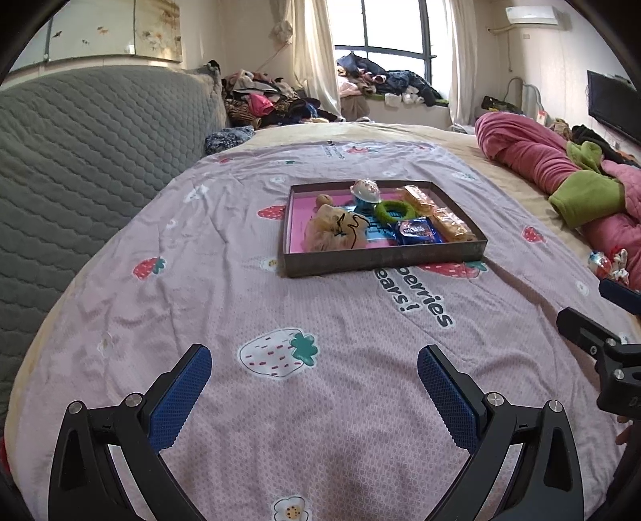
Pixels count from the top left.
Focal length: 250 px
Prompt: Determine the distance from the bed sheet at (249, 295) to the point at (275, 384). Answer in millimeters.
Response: I get 122 mm.

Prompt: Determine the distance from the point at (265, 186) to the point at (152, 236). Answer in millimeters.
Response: I get 276 mm.

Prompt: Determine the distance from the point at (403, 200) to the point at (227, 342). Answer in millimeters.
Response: I get 393 mm.

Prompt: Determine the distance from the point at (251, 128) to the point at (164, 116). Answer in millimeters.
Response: I get 666 mm.

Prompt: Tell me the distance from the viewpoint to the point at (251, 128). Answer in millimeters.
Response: Looks like 1280 mm.

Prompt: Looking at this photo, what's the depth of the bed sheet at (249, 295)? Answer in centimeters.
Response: That's 28.7 cm.

